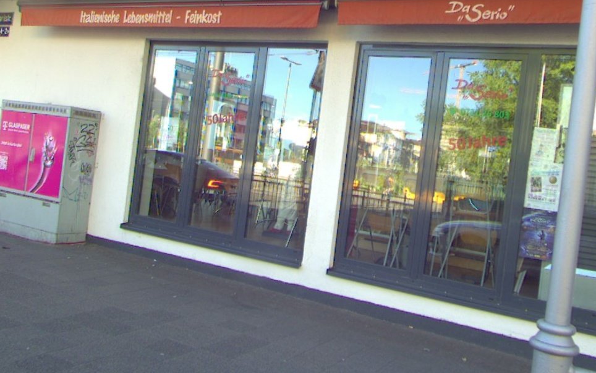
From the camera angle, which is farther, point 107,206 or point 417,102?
point 417,102

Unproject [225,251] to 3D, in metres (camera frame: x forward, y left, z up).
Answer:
(7.06, 0.84, -0.72)

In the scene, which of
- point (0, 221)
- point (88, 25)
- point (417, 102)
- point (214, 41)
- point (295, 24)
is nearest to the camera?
point (295, 24)

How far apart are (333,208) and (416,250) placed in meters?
0.97

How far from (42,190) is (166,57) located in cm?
231

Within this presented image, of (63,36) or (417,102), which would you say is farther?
(417,102)

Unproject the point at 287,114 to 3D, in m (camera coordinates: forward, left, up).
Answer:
(16.71, 0.31, 1.92)

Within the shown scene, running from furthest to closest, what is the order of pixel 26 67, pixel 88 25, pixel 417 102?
pixel 417 102, pixel 26 67, pixel 88 25

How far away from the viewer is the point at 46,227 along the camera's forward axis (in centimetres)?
788

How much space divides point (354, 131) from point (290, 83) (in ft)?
33.5

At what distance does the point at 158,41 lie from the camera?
25.8ft

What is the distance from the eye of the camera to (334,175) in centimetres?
648

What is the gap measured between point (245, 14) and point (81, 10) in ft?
8.51

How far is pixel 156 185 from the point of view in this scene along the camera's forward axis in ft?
30.3

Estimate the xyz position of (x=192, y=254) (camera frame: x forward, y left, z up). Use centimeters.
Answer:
(735, 127, -79)

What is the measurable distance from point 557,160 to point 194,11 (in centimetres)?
420

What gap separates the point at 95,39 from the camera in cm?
833

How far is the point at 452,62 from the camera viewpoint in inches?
243

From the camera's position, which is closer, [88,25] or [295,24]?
[295,24]

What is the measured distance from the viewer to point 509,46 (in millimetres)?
5672

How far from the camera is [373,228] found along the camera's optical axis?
8.34 metres

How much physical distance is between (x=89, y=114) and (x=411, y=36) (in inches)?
172

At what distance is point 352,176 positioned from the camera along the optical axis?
6438 millimetres
